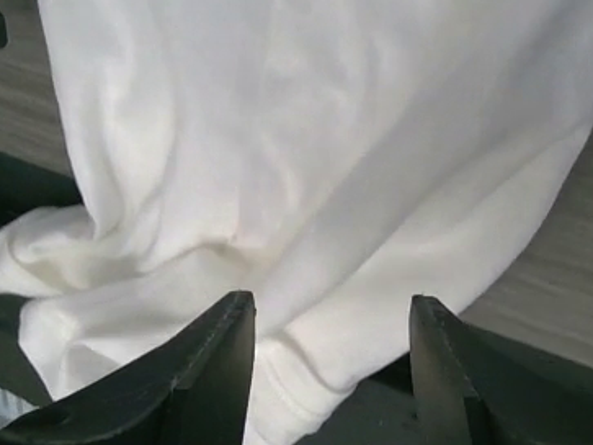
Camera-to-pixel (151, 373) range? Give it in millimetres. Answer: 94 millimetres
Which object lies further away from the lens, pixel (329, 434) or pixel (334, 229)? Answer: Pixel (329, 434)
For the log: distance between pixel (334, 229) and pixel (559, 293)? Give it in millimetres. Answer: 77 millimetres
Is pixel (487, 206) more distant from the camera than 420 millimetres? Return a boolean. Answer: False
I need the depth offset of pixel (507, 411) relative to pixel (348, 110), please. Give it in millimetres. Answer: -120 millimetres
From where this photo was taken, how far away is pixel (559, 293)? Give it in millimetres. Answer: 201 millimetres
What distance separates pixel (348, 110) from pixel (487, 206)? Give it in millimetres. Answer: 52 millimetres
